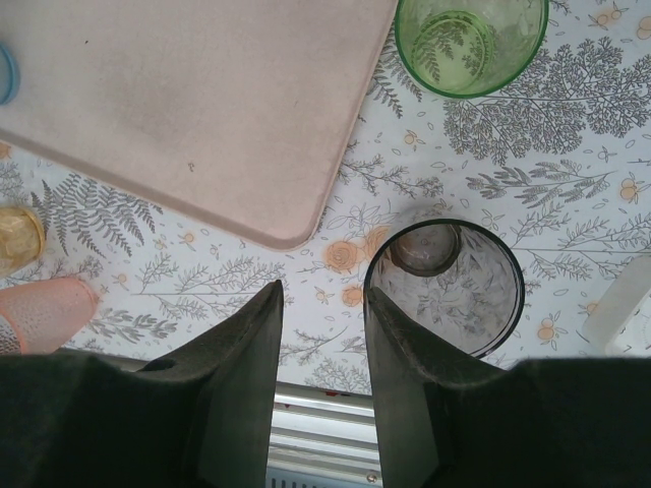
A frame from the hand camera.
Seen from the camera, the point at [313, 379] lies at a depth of 39 centimeters.
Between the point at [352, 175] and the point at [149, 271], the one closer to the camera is the point at [352, 175].
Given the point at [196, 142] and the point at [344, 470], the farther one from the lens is the point at [344, 470].
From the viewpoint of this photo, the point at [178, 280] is 39 centimeters away.
